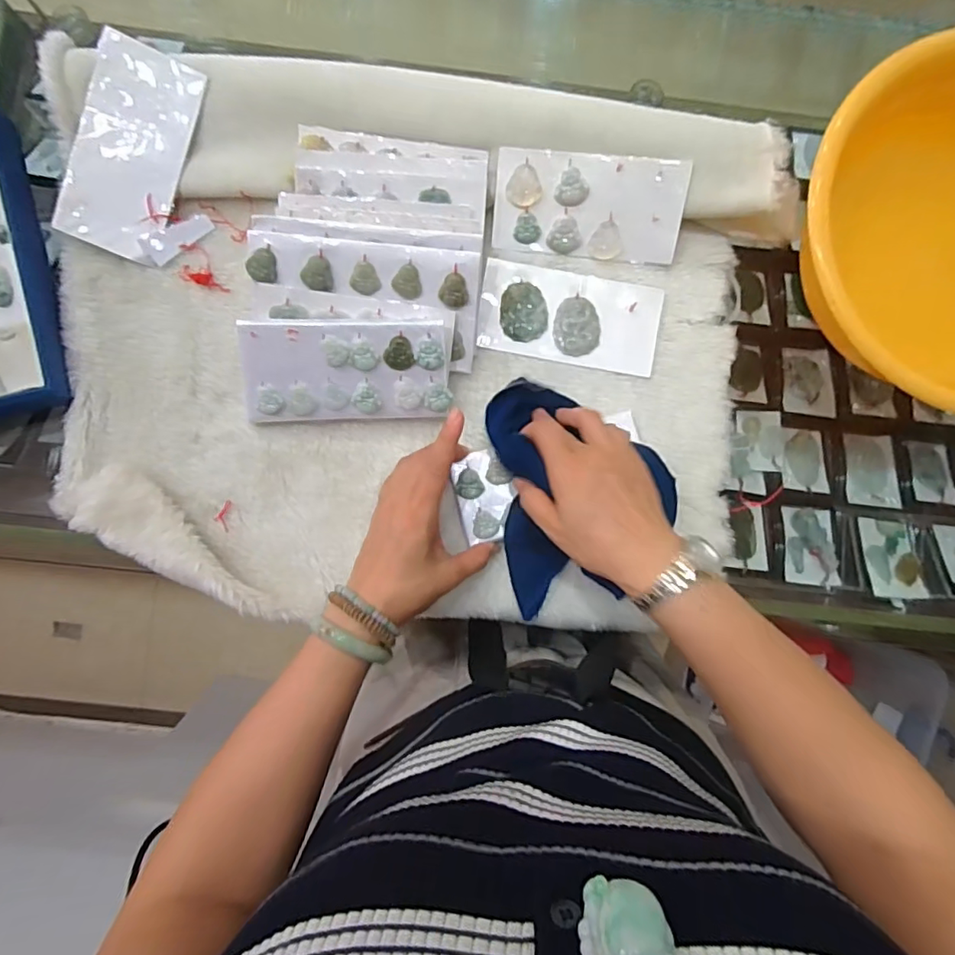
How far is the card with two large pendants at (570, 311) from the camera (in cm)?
47.4
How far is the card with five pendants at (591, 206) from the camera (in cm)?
45.9
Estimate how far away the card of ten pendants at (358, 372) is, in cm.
43.6
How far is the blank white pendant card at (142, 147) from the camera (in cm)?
43.7
